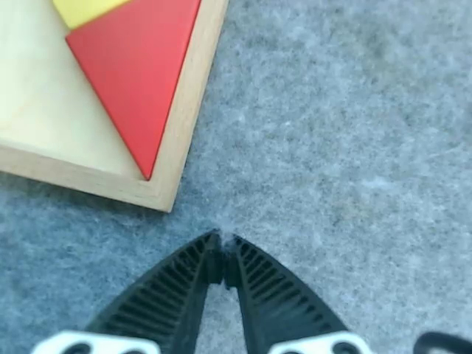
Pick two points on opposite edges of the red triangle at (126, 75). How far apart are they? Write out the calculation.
Actual size ≈ 3.9 cm
Edges: (79, 62), (174, 89)
Size in pixels = √((174 - 79)² + (89 - 62)²) = 99 px
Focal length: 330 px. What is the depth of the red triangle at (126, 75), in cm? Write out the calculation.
Depth = focal length · actual size / size in pixels = 330 · 3.9 / 99 = 13.0 cm
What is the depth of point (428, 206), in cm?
14.0
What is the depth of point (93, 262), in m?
0.132
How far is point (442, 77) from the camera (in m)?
0.148
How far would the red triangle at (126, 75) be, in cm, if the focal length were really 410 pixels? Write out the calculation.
Depth = focal length · actual size / size in pixels = 410 · 3.9 / 99 = 16.2 cm
